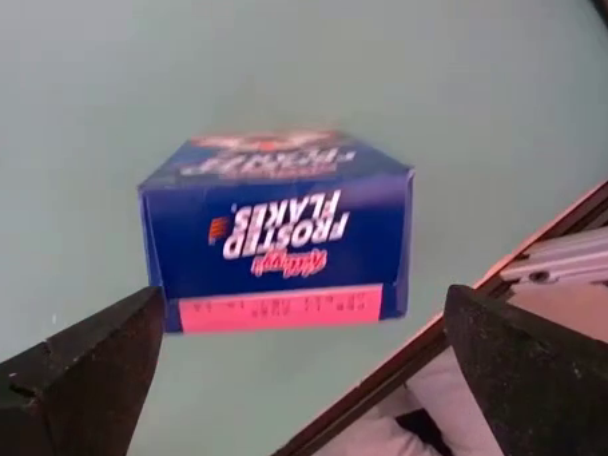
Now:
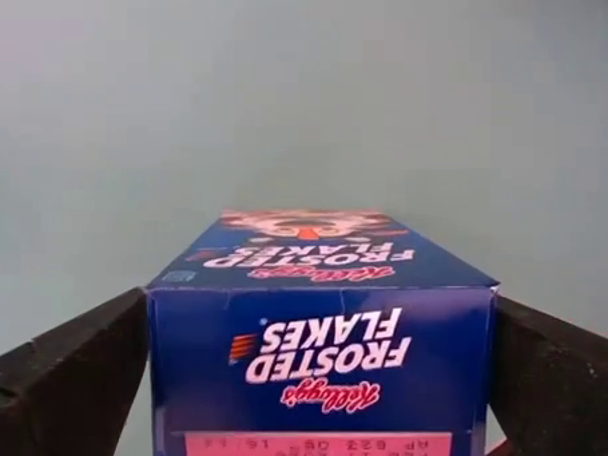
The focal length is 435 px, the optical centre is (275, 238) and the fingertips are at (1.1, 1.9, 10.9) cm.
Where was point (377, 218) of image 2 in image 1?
[329, 133]
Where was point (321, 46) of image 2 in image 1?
out of view
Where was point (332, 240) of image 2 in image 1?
[287, 148]
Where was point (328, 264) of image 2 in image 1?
[284, 166]
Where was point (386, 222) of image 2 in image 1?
[336, 135]
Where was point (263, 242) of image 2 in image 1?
[230, 153]
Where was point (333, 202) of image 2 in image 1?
[286, 122]
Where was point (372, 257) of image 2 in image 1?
[320, 159]
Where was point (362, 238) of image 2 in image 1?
[313, 146]
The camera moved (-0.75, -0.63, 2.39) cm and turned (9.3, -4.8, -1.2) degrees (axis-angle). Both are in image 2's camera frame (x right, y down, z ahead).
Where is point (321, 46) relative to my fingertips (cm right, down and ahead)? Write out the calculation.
In image 1: out of view, so can't triangulate
Estimated depth ≈ 19.5 cm
Right of the camera = (x − centre x) × depth ÷ focal length = (321 − 275) × 19.5 ÷ 435 = 2.1 cm
Down from the camera = (y − centre y) × depth ÷ focal length = (46 − 238) × 19.5 ÷ 435 = -8.6 cm
Offset = (right, down, depth) − fingertips = (2.1, -8.6, 19.5) − (1.1, 1.9, 10.9) = (1.0, -10.5, 8.6) cm
Is that point where the fingertips would close? no
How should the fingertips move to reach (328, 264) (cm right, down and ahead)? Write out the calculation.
In image 1: (284, 166)
Lens distortion: small
Corrected for the turn = (284, 166) rotated by (-9.3, 4.8, 1.2) degrees = (321, 238)
Disparity in y = 238 − 264 = -26 px
Pixels from centre = 238 − 238 = 0 px
Depth = (focal length × move down − pixels from centre × move ahead) ÷ disparity = (435 × (-0.63) − 0 × 2.39) ÷ (-26) = (-274.05 − 0) ÷ (-26) = -274.05 ÷ (-26) = 10.5 cm
Right of the camera = (x − centre x) × depth ÷ focal length = (328 − 275) × 10.5 ÷ 435 = 1.3 cm
Down from the camera = (y − centre y) × depth ÷ focal length = (264 − 238) × 10.5 ÷ 435 = 0.6 cm
Offset = (right, down, depth) − fingertips = (1.3, 0.6, 10.5) − (1.1, 1.9, 10.9) = (0.2, -1.3, -0.4) cm
Is that point where the fingertips would close? maybe
